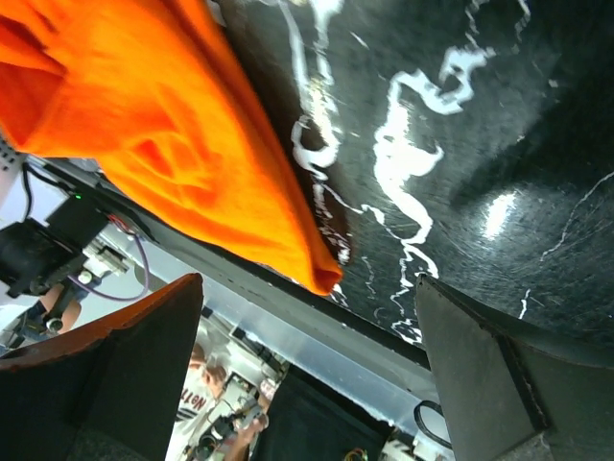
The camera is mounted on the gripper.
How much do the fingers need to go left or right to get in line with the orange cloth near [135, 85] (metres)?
0.076 metres left
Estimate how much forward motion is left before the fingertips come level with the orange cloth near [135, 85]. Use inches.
approximately 3.0 inches
